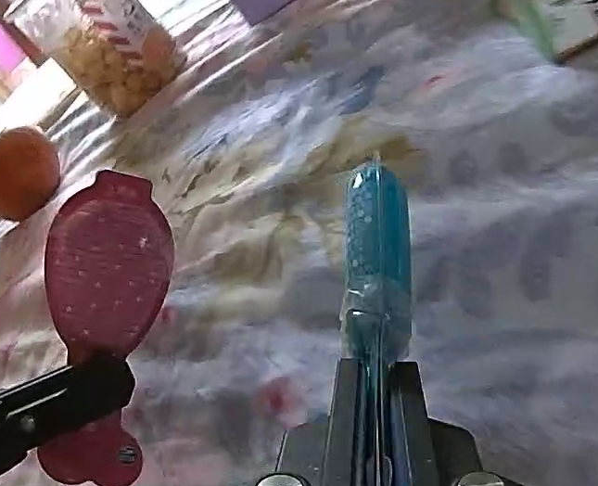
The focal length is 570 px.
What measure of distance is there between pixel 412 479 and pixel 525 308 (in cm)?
6.7

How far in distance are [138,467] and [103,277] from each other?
5.8 cm

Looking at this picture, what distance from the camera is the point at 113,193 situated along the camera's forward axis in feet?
0.533

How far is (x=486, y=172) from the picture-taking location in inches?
6.41

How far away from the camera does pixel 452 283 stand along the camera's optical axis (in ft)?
0.476

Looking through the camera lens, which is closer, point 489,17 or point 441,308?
point 441,308

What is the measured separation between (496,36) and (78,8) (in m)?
0.301

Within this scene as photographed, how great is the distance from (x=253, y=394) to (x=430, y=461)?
8.7 cm

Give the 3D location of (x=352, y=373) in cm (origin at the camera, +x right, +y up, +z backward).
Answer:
(0.9, -2.3, -10.0)

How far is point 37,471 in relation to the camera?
0.655 ft

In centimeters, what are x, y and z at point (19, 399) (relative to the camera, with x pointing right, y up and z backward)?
(-7.9, -4.3, -14.3)

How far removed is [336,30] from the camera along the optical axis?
29.5cm

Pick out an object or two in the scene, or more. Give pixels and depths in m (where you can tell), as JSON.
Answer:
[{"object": "blue wrapper", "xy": [373, 241]}, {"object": "pink wrapper", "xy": [105, 278], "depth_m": 0.161}]

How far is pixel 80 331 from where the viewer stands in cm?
15.9

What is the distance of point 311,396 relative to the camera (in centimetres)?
14.9

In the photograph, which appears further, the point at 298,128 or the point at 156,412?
the point at 298,128

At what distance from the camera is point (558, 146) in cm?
15.2

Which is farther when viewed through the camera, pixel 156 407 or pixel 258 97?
pixel 258 97
